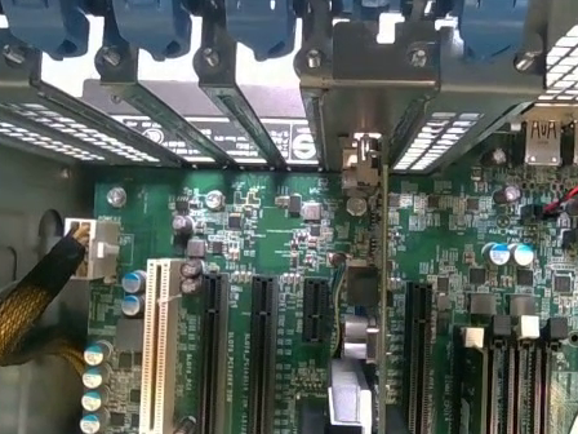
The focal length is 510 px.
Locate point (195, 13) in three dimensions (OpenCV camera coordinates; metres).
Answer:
(-0.018, -0.040, 0.101)

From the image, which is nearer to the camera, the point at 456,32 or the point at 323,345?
the point at 456,32

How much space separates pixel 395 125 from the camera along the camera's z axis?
0.430 ft

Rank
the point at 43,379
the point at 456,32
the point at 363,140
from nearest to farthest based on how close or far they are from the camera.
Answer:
1. the point at 456,32
2. the point at 363,140
3. the point at 43,379

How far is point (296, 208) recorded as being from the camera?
20.9 cm

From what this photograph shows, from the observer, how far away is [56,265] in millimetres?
160

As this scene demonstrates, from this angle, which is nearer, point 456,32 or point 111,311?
point 456,32

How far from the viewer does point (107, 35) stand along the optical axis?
10.4 centimetres

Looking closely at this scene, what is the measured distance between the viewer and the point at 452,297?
0.201m

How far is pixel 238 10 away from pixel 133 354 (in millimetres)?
164

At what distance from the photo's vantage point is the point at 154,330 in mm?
199

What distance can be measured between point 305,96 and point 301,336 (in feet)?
0.402

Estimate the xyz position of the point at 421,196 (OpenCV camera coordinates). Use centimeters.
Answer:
(5.4, -0.8, 20.5)

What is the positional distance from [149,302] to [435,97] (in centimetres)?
14.1

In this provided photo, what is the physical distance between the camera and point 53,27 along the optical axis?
0.095m

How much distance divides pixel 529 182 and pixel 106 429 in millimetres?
200

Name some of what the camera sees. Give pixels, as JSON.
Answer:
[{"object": "gpu", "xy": [359, 296]}]

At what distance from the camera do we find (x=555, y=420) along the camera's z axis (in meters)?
0.194
